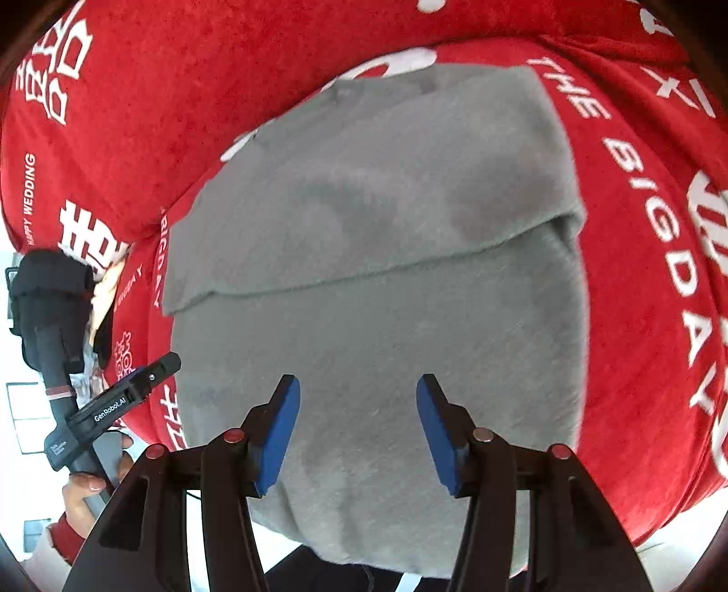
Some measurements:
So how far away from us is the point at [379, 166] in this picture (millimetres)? roughly 177 millimetres
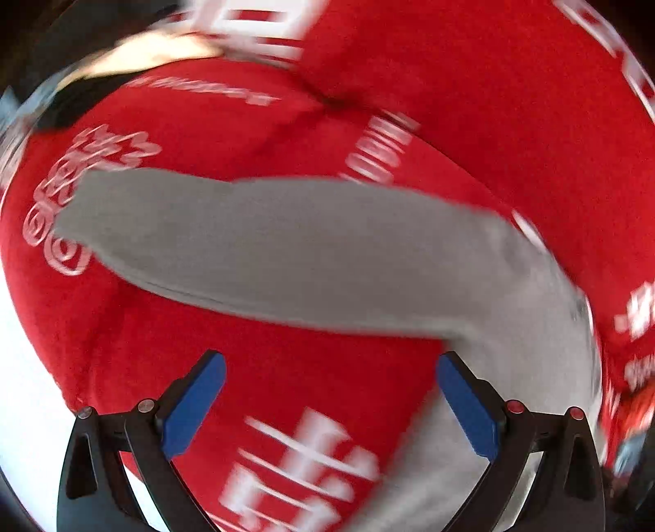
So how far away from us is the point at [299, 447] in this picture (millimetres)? roughly 142 millimetres
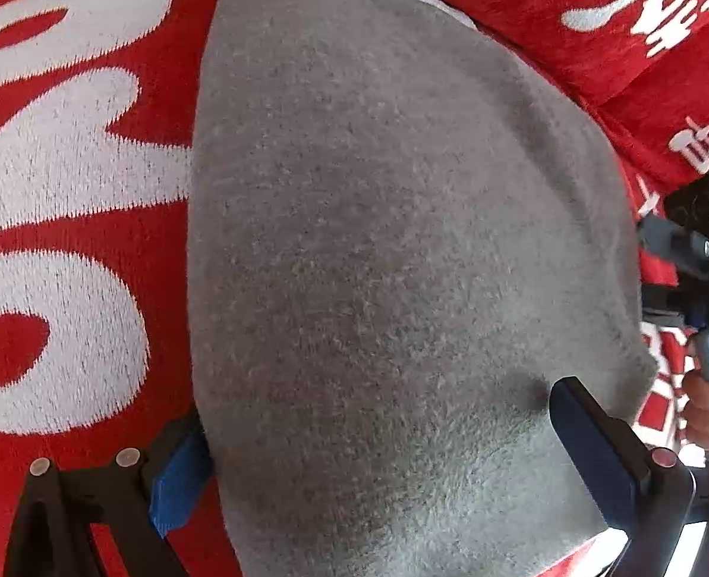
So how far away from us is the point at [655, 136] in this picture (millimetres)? roughly 264 millimetres
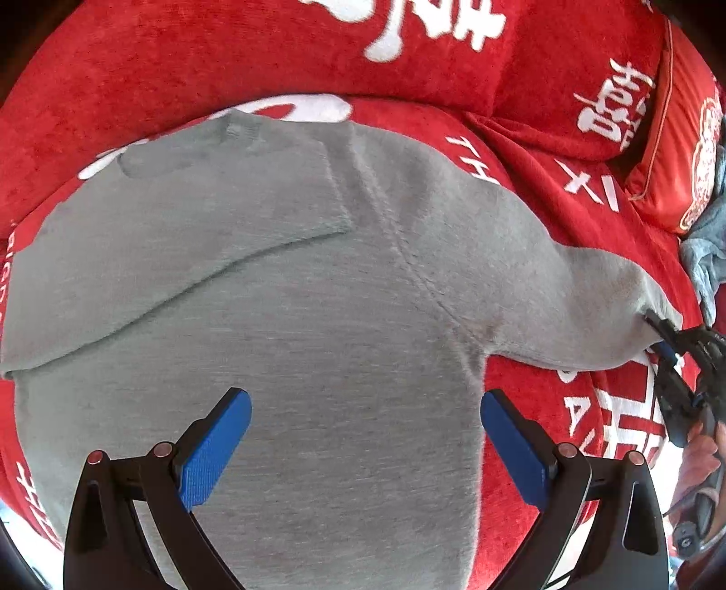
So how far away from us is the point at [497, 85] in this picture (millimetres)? roughly 204 millimetres
